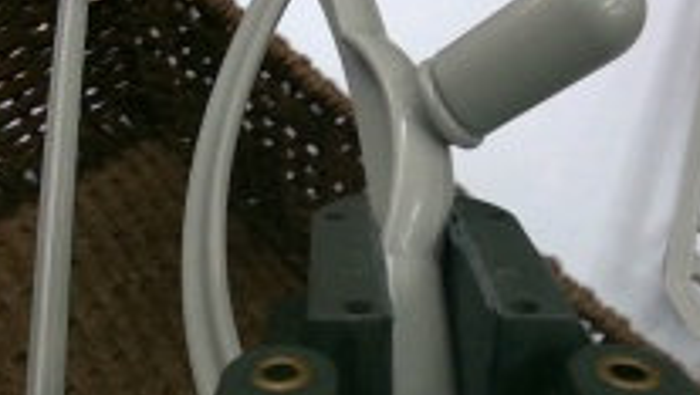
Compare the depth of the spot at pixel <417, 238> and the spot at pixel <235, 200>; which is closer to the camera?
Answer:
That's the spot at pixel <417, 238>.
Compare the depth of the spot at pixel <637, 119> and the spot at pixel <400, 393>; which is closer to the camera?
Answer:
That's the spot at pixel <400, 393>.
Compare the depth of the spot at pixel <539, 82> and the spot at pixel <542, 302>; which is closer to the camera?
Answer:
That's the spot at pixel <542, 302>.
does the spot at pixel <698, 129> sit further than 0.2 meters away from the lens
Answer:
yes
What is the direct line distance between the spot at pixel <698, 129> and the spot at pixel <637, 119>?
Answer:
Roughly 0.032 meters.
